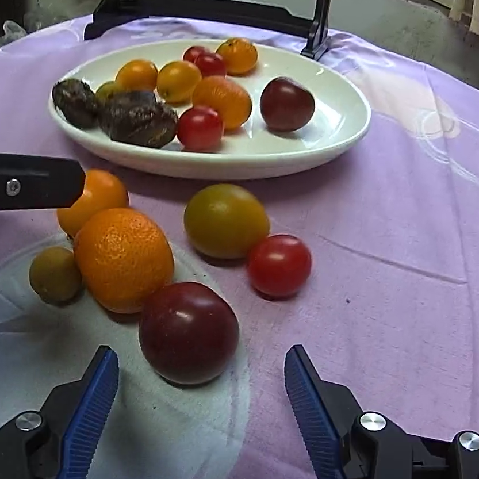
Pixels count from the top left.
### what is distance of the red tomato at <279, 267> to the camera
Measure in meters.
Estimated at 0.154 m.

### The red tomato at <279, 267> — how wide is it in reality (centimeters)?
2.9 cm wide.

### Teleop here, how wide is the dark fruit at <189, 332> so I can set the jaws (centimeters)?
3.8 cm

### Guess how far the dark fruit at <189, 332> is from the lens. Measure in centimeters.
Close to 11.9 cm.

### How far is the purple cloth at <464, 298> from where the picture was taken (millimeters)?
It's 165 mm away.

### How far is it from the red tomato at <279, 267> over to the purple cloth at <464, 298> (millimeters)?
My estimate is 121 mm.

